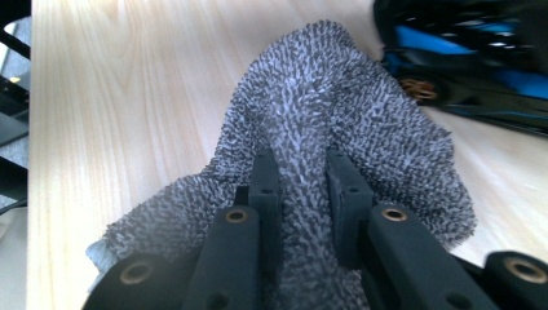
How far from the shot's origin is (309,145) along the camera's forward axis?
8.0 cm

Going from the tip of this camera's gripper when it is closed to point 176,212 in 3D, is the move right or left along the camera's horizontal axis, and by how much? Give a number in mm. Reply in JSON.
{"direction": "left", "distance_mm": 38}

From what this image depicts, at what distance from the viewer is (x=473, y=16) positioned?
117mm

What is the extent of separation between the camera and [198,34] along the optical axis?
7.41 inches

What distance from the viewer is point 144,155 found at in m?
0.160

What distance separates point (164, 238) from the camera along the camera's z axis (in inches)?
3.15

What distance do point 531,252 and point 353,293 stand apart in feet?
0.288

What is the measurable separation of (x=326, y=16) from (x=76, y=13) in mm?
202

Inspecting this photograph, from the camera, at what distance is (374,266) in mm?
62

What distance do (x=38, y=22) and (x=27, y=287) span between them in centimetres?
21.1

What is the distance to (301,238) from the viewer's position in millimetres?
72

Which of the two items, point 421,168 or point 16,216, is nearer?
point 421,168

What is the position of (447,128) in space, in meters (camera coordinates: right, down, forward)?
(0.082, -0.012, 0.131)

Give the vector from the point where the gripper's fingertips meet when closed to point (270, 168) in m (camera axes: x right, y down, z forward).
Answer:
(-0.010, -0.003, -0.035)

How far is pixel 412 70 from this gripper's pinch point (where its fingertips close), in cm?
6.7

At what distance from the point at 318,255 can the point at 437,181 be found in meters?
0.043

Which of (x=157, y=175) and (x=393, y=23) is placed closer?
(x=393, y=23)

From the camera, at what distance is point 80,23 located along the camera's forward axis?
0.220m

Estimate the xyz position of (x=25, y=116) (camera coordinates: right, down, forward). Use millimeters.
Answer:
(-1224, -186, 1374)

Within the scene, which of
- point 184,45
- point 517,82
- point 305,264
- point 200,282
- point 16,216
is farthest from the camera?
point 16,216

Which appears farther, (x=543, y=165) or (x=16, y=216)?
(x=16, y=216)

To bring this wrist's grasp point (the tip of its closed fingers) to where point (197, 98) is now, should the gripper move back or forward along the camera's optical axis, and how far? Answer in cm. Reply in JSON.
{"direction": "forward", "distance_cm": 5.5}

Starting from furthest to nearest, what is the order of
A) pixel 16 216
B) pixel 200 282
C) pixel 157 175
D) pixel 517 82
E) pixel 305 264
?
pixel 16 216 > pixel 157 175 > pixel 517 82 > pixel 305 264 > pixel 200 282

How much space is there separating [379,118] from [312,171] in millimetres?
30

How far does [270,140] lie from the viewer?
0.086 meters

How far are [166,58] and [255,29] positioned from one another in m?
0.062

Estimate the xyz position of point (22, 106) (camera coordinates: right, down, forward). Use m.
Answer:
(-1.290, -0.247, 1.434)
